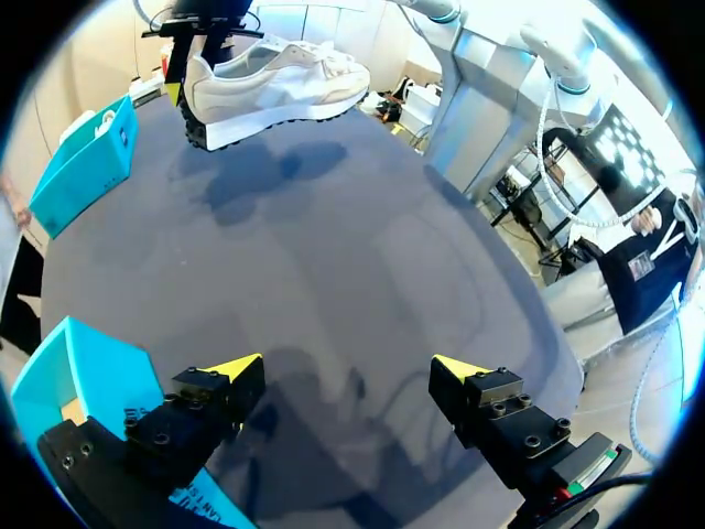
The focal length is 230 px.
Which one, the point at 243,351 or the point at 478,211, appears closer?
the point at 243,351

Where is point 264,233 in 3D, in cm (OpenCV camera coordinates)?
(-12.2, -5.2, 31.5)

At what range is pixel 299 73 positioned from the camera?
204 mm

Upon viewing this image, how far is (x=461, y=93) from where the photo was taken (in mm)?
554

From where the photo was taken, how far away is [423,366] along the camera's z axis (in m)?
0.272

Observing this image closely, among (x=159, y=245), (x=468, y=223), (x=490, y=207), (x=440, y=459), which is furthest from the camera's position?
(x=490, y=207)

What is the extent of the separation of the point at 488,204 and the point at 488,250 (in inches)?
71.56

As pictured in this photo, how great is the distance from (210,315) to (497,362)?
1.361ft

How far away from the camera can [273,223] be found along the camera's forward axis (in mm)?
327

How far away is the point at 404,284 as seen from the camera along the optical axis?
323 millimetres

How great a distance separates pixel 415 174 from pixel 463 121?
395 mm

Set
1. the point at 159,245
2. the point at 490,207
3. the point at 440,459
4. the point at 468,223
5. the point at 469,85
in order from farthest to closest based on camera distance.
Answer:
1. the point at 490,207
2. the point at 469,85
3. the point at 468,223
4. the point at 159,245
5. the point at 440,459

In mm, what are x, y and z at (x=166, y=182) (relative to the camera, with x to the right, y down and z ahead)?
(-356, -169, 323)

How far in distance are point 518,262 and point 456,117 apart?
1.790 ft

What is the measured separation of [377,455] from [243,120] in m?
0.424

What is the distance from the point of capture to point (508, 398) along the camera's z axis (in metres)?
0.062

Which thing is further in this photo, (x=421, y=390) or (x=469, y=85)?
(x=469, y=85)

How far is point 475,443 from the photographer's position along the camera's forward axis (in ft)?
0.185

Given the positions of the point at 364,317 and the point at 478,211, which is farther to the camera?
the point at 478,211

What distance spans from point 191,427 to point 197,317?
24.2cm

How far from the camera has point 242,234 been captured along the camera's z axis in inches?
12.07

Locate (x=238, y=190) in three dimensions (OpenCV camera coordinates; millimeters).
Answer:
(-189, -134, 344)

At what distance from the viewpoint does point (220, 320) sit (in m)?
0.246
